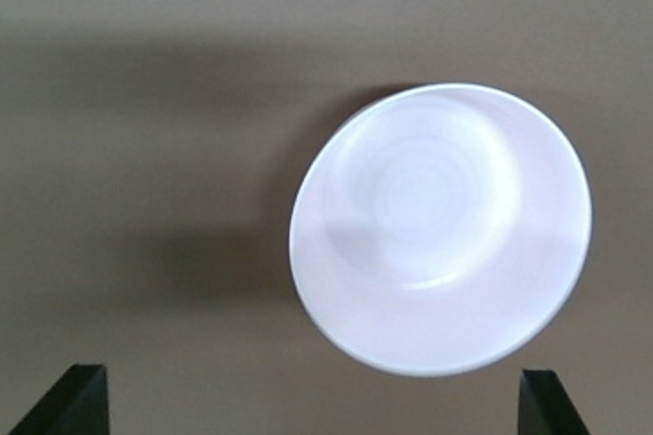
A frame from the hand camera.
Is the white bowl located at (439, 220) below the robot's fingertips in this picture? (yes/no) No.
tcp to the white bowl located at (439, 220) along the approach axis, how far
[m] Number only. 0.154
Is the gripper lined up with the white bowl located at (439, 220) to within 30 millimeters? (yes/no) No.
